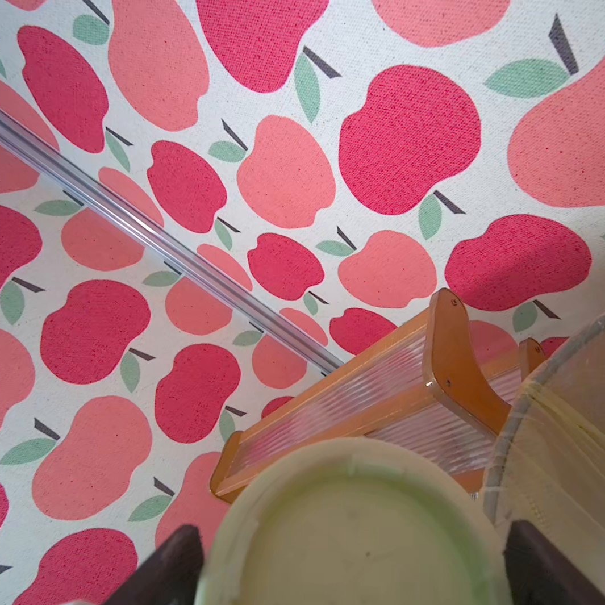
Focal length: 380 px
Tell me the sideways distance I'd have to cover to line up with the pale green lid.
right 1 mm
